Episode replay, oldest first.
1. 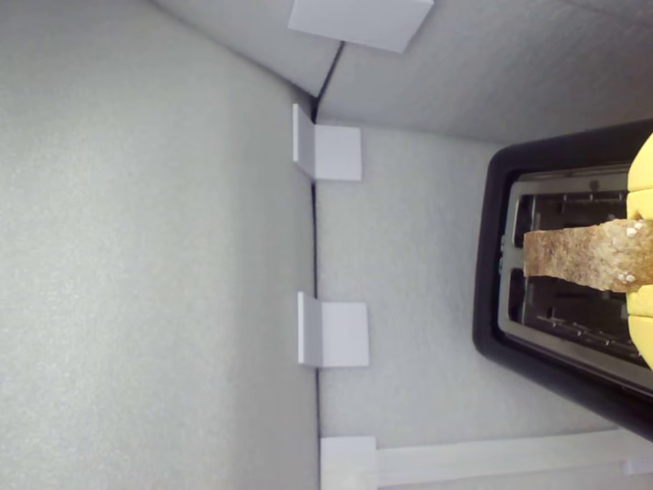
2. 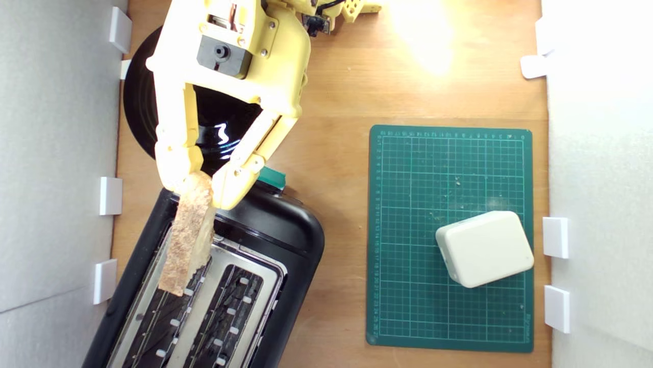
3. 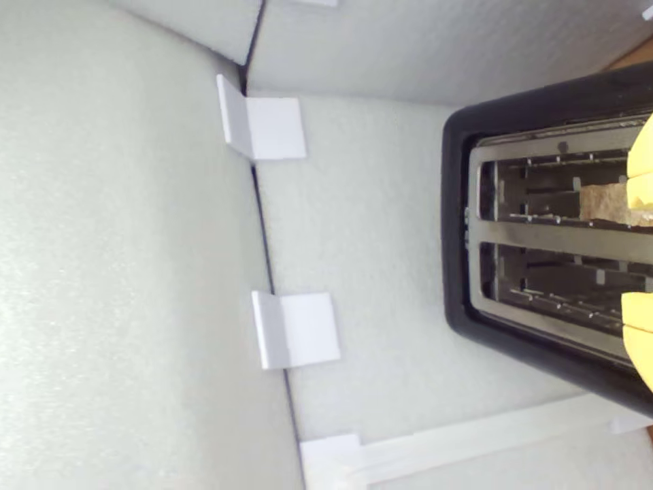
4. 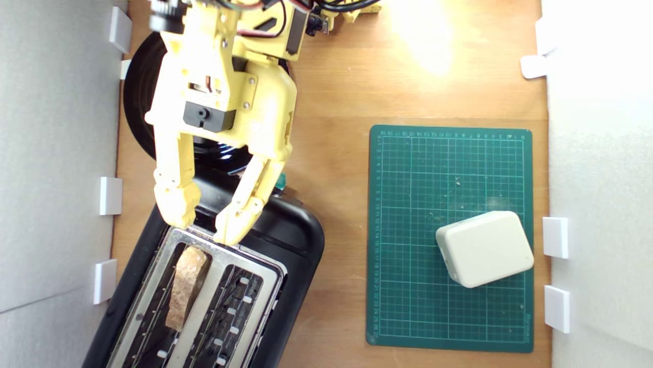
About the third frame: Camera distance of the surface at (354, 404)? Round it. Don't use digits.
Fifty centimetres.
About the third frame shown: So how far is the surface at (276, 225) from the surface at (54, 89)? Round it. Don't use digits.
Twenty-three centimetres.
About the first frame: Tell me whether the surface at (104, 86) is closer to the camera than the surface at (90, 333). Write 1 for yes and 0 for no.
0
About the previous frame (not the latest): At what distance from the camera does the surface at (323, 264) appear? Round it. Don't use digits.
Fifty-two centimetres.
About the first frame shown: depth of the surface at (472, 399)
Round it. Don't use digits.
Fifty-seven centimetres.
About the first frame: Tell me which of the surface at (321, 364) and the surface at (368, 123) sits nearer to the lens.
The surface at (321, 364).
